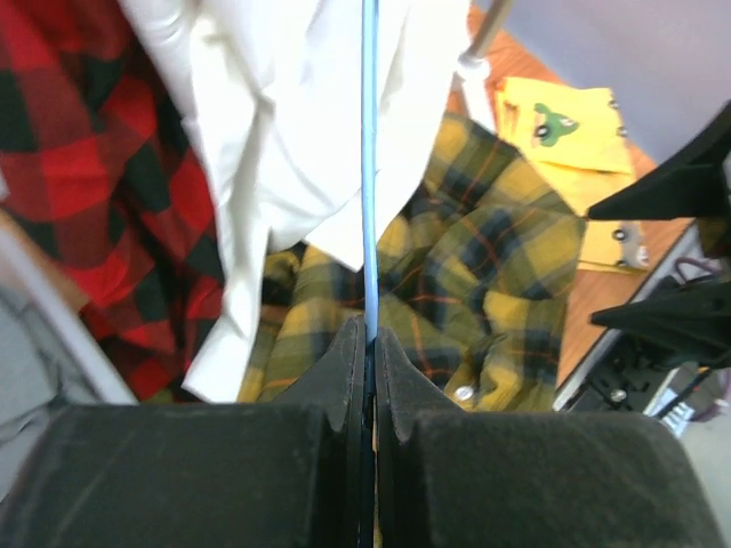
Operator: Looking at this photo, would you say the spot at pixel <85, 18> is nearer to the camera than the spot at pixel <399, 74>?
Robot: yes
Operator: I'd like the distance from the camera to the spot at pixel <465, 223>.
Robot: 41.3 cm
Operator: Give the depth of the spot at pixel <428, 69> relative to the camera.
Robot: 41.3 cm
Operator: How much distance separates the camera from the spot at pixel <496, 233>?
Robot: 42.7 cm
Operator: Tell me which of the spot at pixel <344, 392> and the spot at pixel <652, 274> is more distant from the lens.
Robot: the spot at pixel <652, 274>
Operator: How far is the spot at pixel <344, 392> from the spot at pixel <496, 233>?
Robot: 36.7 cm
